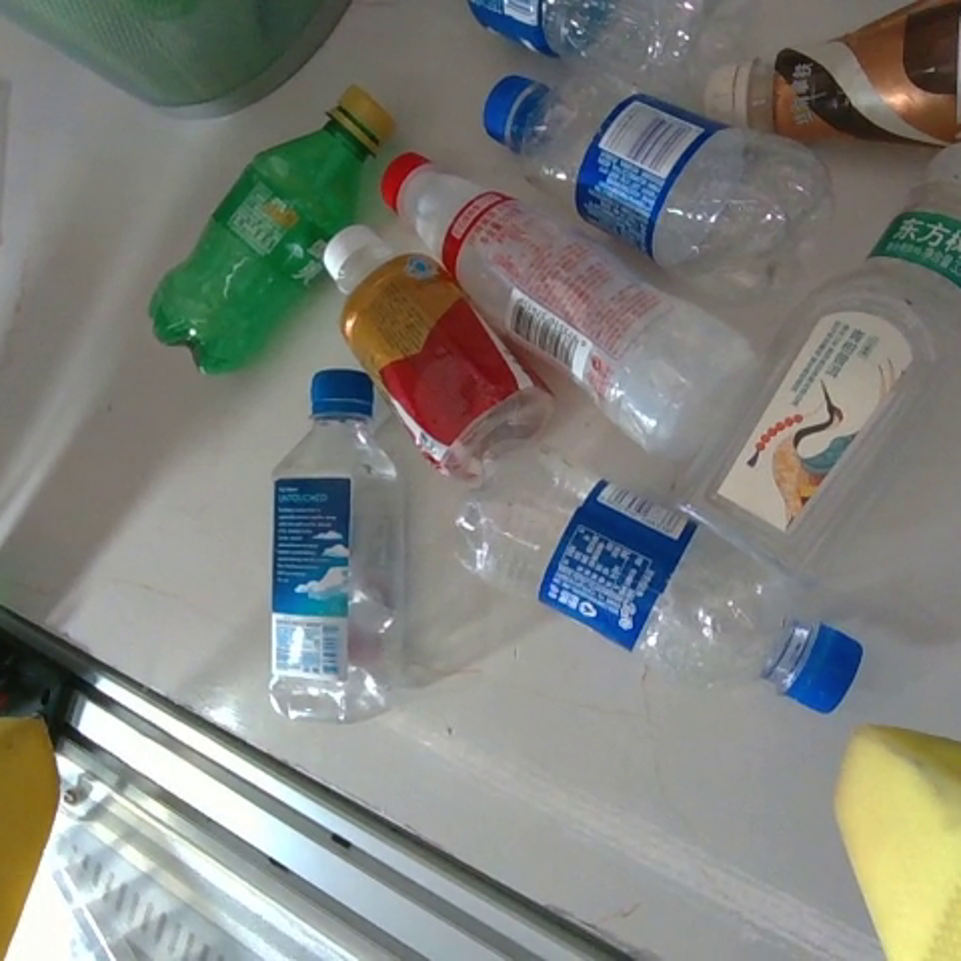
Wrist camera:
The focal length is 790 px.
To reach the green bottle at (229,295), which way would the blue-capped bottle at (723,205) need to slide across the image, right or left?
(A) left
(B) right

(A) left

In this gripper camera view, is the green bottle at (229,295) narrow enough to fit between fingers that open to 30 mm?
(A) No
(B) Yes

(A) No

In the robot's view, is the blue-capped bottle at (723,205) narrower than 80 mm?
(A) No
(B) Yes

(B) Yes

